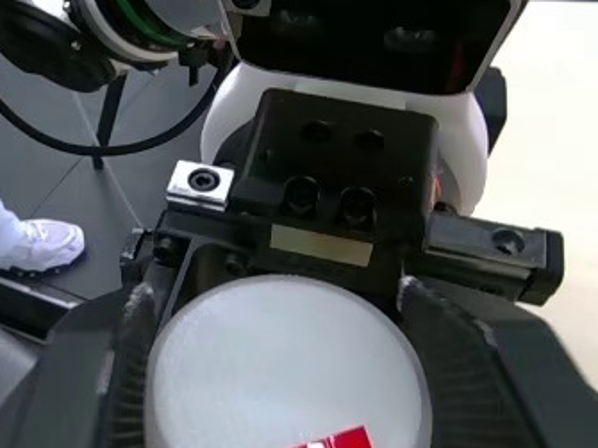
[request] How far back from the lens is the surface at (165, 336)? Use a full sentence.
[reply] The distance between the lens and the surface at (165, 336) is 96 mm.
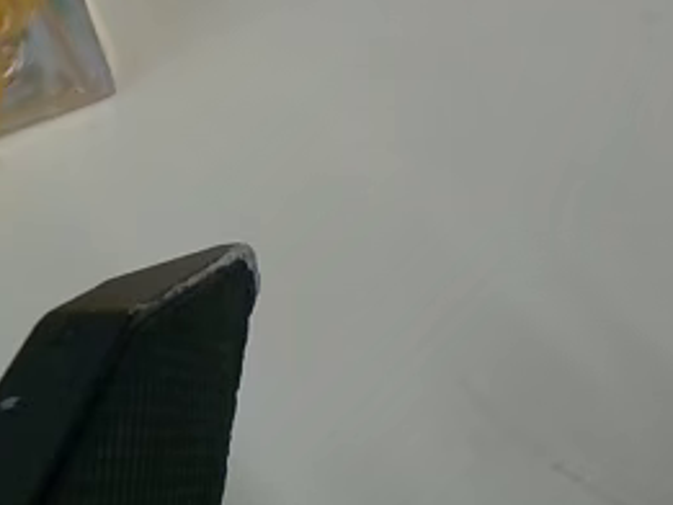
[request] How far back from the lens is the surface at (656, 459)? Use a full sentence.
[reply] The distance between the lens and the surface at (656, 459) is 140 mm.
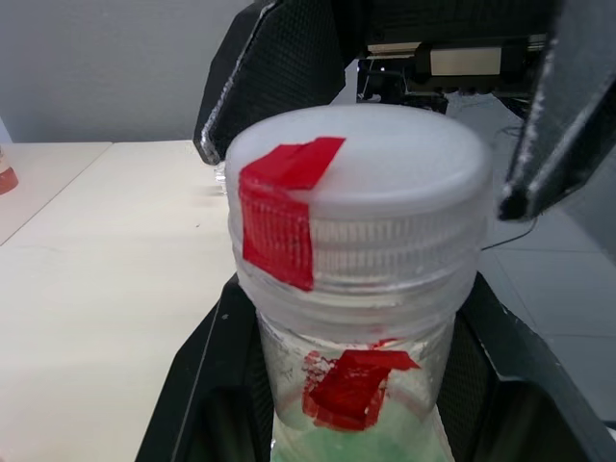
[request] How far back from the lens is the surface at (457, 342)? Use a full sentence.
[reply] The distance between the lens and the surface at (457, 342) is 64 mm.
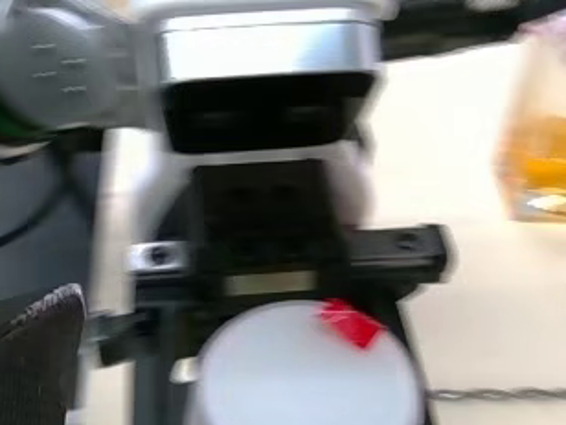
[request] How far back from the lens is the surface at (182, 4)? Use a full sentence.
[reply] The distance between the lens and the surface at (182, 4) is 128 mm.
